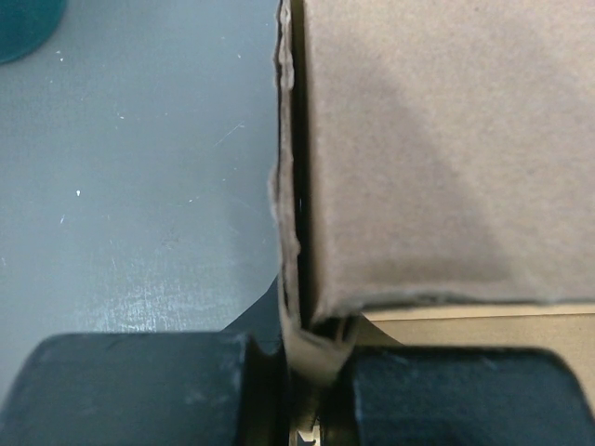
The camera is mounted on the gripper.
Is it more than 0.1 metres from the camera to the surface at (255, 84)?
yes

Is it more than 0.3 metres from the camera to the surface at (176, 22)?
no

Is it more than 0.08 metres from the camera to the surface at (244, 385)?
no

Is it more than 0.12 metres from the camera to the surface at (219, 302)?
yes

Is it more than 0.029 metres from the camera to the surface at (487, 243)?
yes

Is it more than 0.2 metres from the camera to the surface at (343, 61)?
no

